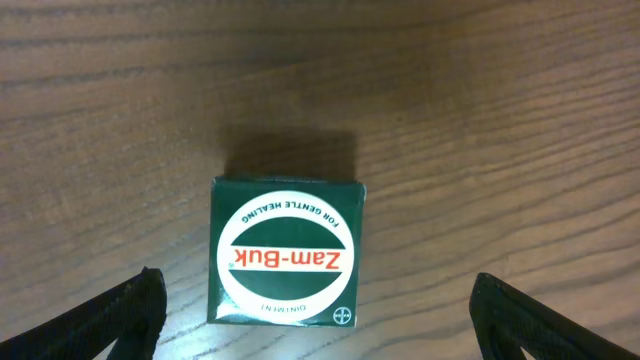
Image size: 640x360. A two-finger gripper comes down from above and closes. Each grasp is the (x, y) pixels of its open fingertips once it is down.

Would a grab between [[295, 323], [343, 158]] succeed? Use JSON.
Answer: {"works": true}

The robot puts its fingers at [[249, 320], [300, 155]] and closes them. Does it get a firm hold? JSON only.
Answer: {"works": true}

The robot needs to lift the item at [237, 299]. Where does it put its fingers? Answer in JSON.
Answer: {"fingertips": [[194, 238], [373, 244]]}

